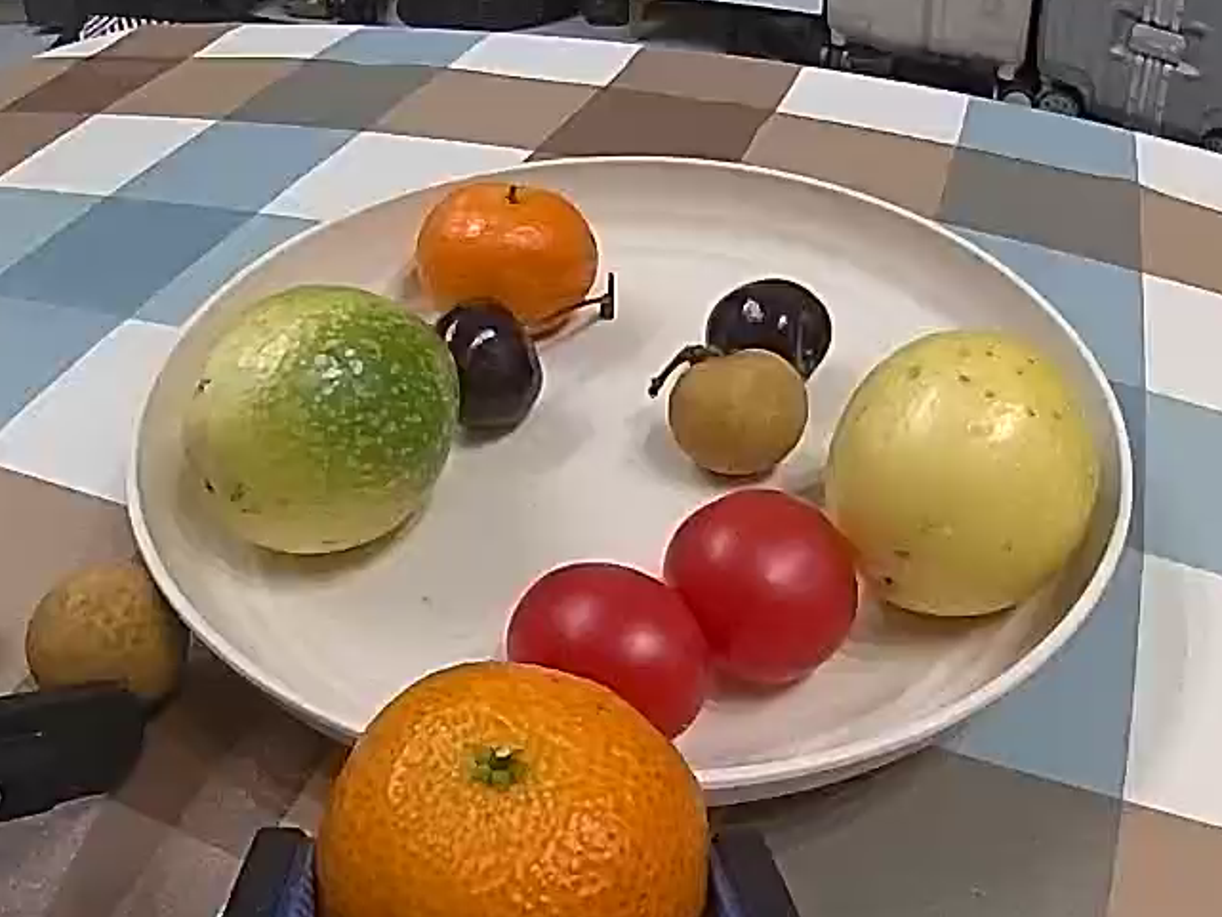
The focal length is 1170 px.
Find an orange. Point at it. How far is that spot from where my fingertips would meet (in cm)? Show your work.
Where the fingertips would meet: pixel (517, 900), depth ≈ 12.9 cm
Orange: pixel (515, 856), depth ≈ 11.1 cm
Ahead = object depth - fingertip depth = 11.1 - 12.9 = -1.8 cm
Right of the fingertips ≈ 0.0 cm
Down from the fingertips ≈ -1.0 cm
Distance = √(ahead² + right² + down²) = √((-1.8)² + 0.0² + (-1.0)²) = 2.1 cm
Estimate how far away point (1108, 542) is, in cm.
20.7
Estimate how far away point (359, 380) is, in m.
0.223
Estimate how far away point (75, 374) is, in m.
0.325
